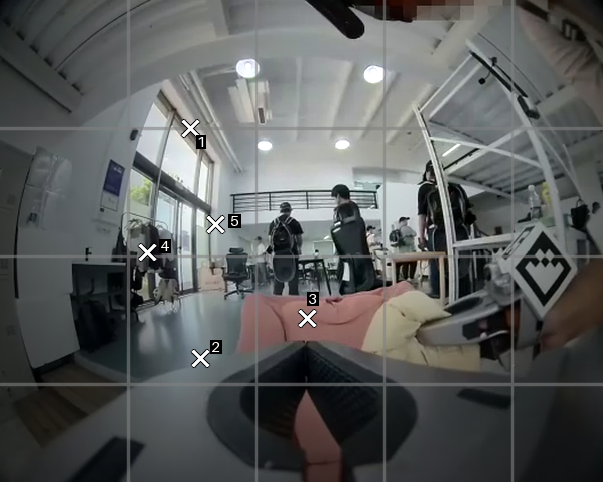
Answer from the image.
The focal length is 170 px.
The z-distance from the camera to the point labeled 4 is 207 centimeters.
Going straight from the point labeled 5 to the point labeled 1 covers 293 centimeters.
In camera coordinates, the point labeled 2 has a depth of 117 centimeters.
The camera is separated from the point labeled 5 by 524 centimeters.
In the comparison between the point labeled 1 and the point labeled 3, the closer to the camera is the point labeled 3.
